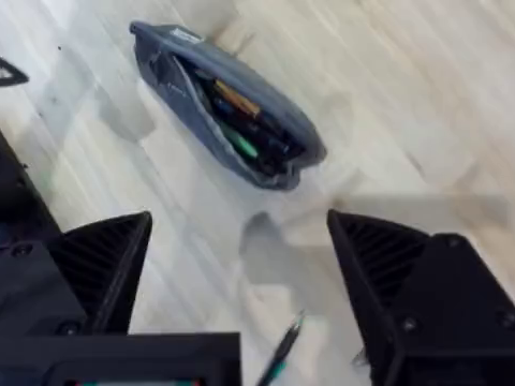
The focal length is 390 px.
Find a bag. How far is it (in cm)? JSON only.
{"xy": [230, 107], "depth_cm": 40.1}
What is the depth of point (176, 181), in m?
0.46
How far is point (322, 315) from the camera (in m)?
0.41
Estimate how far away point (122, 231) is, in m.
0.17
